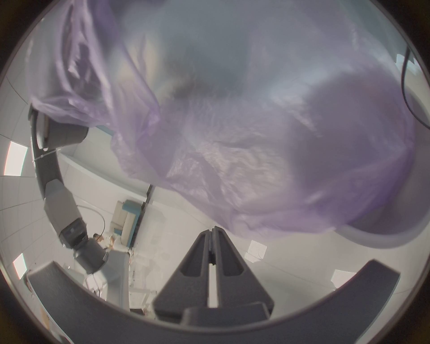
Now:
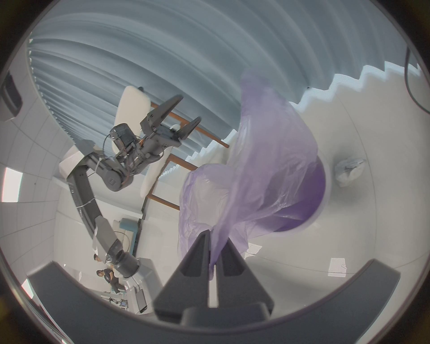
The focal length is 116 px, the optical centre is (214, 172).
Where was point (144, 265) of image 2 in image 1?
[110, 263]
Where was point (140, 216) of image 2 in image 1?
[144, 199]
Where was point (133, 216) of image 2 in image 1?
[137, 199]
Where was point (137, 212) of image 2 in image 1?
[142, 195]
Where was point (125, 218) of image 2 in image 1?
[130, 199]
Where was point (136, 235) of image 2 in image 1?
[139, 218]
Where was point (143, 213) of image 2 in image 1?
[148, 197]
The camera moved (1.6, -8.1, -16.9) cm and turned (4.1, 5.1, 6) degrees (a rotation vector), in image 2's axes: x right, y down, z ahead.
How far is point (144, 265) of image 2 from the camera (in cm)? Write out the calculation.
Same point in image 1: (110, 263)
Lens distortion: too large to triangulate
Depth by eye ≈ 30.4 cm
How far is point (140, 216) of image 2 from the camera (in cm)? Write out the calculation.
Same point in image 1: (144, 199)
Lens distortion: too large to triangulate
Depth by eye ≈ 276.2 cm
